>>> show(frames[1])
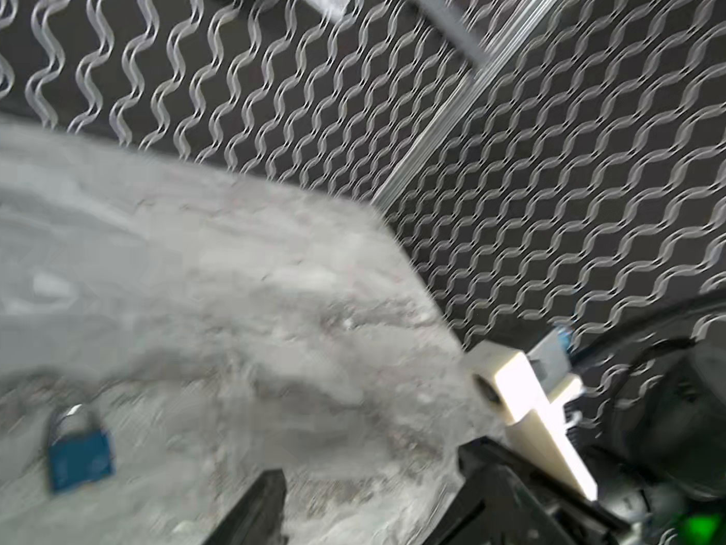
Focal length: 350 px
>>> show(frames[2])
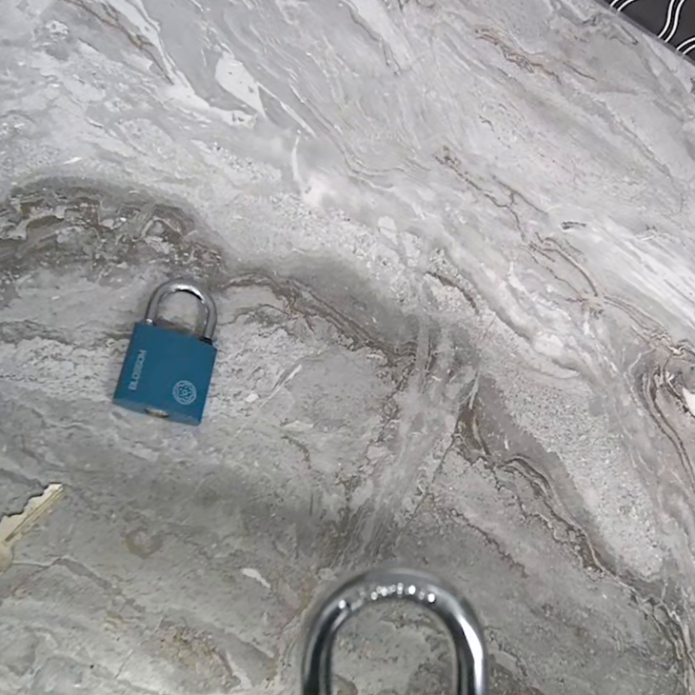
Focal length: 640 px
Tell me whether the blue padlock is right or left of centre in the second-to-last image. left
